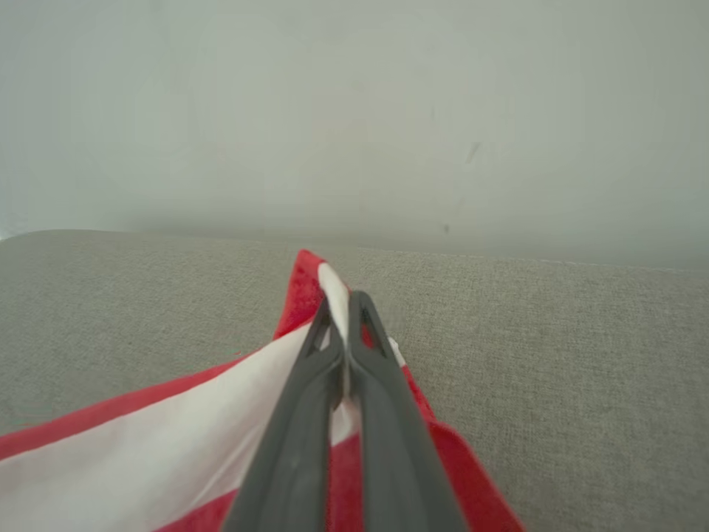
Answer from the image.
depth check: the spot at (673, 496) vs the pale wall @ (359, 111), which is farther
the pale wall @ (359, 111)

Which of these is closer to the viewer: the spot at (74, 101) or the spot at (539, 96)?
the spot at (539, 96)

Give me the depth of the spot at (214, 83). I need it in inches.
approximately 14.0 inches

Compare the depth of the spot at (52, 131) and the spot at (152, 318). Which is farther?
the spot at (52, 131)

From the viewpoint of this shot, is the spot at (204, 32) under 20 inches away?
yes

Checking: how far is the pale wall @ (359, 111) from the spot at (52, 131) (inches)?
approximately 18.2 inches

